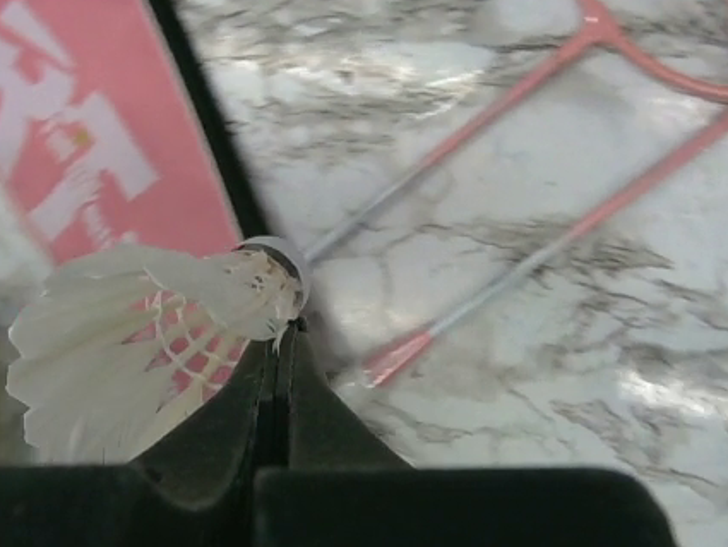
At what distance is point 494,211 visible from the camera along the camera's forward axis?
388mm

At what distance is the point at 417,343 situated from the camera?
397mm

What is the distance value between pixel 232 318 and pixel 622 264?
0.279 metres

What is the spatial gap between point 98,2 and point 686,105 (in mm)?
360

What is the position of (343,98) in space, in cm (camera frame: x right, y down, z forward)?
(-1.3, -10.5, 40.3)

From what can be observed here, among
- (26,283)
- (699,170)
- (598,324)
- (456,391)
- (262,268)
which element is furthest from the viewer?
(26,283)

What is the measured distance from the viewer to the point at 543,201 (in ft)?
1.244

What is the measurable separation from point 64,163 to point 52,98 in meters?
0.046

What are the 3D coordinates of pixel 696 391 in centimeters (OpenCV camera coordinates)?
(17.6, 6.3, 37.2)

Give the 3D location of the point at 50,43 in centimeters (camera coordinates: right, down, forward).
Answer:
(-21.6, -15.8, 44.1)

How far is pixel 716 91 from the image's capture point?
1.106ft

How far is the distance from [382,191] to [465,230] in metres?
0.054

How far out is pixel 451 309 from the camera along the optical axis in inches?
15.93

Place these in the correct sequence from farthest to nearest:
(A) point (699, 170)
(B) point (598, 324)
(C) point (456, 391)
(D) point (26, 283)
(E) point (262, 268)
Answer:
1. (D) point (26, 283)
2. (C) point (456, 391)
3. (B) point (598, 324)
4. (A) point (699, 170)
5. (E) point (262, 268)

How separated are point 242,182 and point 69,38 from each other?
0.163 metres

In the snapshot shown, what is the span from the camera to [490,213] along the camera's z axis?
0.389 metres

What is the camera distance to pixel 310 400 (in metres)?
0.099

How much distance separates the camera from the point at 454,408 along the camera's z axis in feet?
1.361

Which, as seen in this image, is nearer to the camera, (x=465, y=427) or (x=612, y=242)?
(x=612, y=242)

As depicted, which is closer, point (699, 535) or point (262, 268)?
point (262, 268)

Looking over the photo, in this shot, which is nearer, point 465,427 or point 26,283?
point 465,427

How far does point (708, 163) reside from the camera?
0.352 metres

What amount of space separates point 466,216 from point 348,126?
89 millimetres
